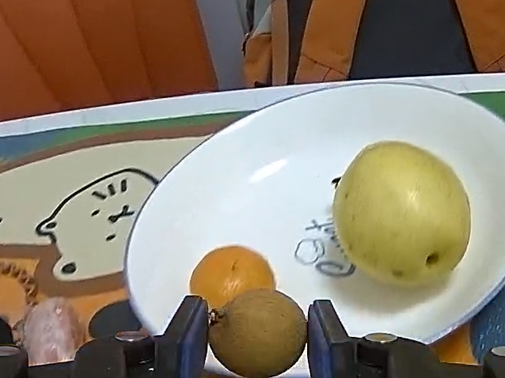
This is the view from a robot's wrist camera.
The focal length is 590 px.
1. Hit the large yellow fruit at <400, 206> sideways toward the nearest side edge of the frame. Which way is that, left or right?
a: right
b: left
a
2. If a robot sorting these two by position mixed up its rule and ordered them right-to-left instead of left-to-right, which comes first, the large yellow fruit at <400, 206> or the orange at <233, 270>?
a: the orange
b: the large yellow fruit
b
